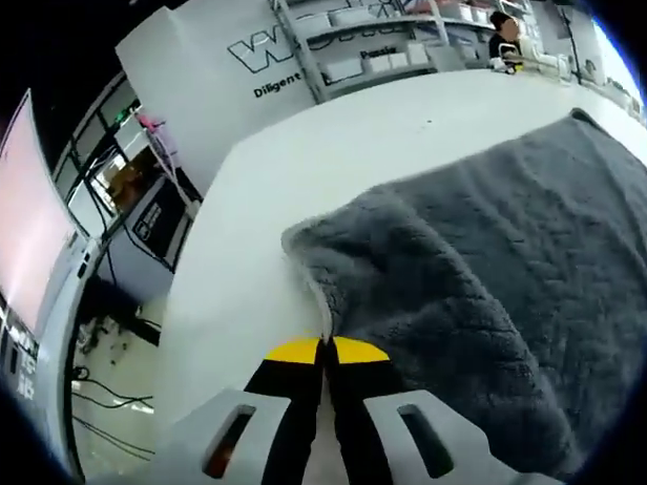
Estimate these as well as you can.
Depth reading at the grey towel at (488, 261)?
12.2 cm

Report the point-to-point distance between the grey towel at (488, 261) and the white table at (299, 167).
30.9 cm

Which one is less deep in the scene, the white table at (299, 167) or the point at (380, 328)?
The point at (380, 328)

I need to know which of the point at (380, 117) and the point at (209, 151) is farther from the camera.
The point at (209, 151)

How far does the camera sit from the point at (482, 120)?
27.0 cm

